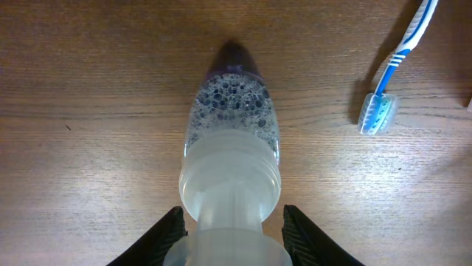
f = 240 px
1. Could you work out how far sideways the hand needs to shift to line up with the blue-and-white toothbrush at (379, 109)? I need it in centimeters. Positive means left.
-11.7
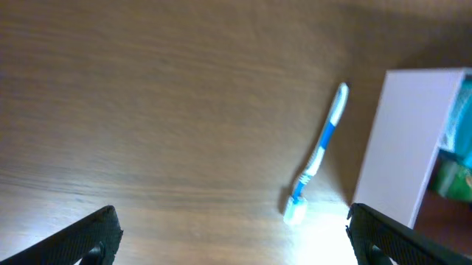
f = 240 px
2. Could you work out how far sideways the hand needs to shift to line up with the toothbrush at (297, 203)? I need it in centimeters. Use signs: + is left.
-7.9
